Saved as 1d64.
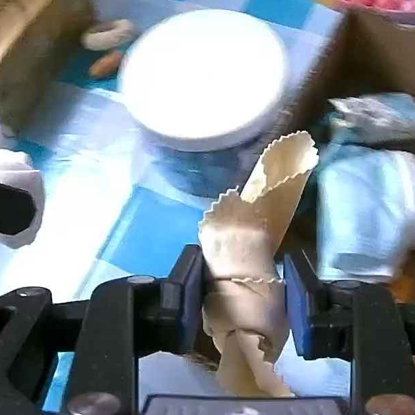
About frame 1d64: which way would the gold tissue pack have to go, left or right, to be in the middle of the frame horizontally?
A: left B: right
B
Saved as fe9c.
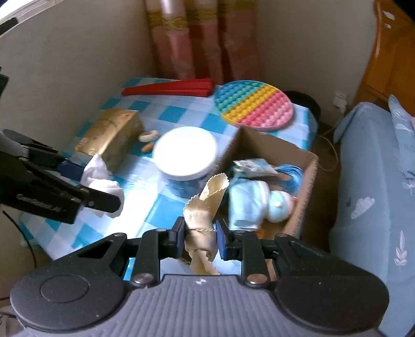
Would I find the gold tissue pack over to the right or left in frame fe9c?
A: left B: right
A
